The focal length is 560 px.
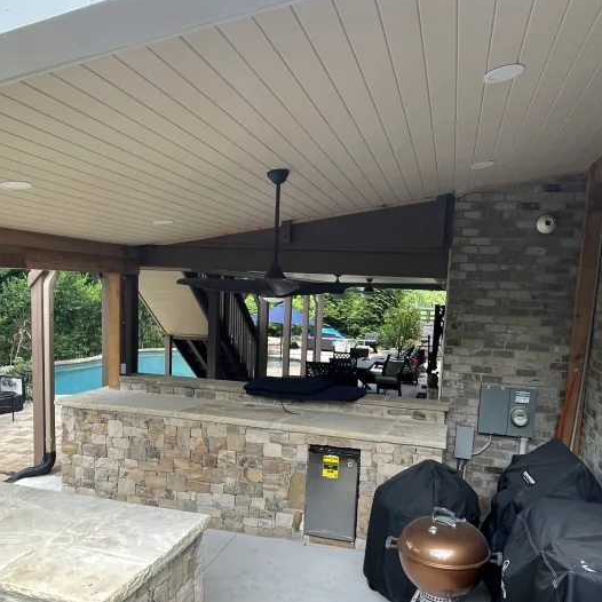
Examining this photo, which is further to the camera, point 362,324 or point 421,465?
point 362,324

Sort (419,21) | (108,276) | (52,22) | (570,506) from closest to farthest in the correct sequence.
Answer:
(52,22) < (419,21) < (570,506) < (108,276)

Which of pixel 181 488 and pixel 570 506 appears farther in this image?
pixel 181 488

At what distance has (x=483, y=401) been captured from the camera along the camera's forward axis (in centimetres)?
509

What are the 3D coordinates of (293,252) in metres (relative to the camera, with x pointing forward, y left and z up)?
(5.89, 0.07, 0.48)

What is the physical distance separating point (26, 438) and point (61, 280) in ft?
27.3

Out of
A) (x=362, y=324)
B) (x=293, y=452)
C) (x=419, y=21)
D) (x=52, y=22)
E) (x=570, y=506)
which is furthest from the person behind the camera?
(x=362, y=324)

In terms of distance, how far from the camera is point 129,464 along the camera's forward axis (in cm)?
514

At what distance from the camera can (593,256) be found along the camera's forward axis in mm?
4594

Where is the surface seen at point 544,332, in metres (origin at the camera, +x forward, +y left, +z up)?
(5.00, -2.21, -0.30)

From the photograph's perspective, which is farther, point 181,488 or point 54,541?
point 181,488

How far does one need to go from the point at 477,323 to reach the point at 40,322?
5.14 m

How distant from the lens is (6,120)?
7.60ft

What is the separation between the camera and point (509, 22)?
80.5 inches

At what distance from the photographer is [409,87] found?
2.56 metres

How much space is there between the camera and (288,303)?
10.1 metres

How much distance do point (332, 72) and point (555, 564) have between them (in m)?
2.20

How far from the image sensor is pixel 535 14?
6.58 feet

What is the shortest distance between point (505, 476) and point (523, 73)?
275cm

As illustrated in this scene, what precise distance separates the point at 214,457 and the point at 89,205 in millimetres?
2321

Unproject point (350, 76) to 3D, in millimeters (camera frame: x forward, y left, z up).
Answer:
(2357, -203, 891)

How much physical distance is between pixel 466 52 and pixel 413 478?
8.71 ft

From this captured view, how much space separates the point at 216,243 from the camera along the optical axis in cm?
617
